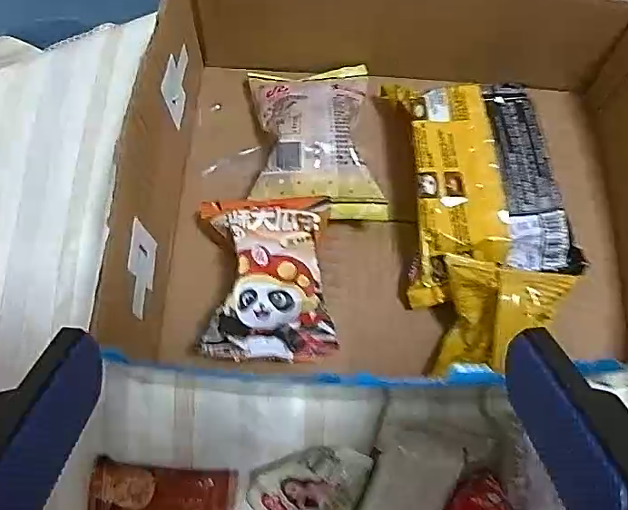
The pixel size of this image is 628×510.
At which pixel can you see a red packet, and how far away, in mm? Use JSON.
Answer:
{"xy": [479, 509], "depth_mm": 295}

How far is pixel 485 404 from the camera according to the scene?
34.2 centimetres

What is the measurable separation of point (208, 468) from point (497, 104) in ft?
1.00

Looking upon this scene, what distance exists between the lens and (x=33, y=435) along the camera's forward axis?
8.4 cm

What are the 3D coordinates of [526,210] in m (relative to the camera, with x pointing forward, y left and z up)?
(0.345, -0.139, 0.026)

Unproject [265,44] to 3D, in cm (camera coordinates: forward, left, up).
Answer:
(38.3, 3.5, 15.2)

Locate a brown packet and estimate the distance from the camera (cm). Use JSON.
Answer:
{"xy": [161, 509], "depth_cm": 30.7}

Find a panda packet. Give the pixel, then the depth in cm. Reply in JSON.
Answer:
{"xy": [268, 287], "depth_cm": 31.7}

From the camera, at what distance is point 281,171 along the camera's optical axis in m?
0.35

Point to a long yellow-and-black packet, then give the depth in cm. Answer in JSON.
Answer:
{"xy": [488, 169], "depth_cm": 35.1}

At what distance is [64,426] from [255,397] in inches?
9.64

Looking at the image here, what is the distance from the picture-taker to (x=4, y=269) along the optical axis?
327 mm

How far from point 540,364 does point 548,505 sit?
28.8 centimetres

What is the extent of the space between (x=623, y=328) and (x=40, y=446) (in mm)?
380

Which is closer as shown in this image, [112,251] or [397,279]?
[112,251]

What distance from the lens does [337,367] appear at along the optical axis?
0.34 m

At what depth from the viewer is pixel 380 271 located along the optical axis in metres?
0.36

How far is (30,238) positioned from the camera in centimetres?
33.6

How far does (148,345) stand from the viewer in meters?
0.32
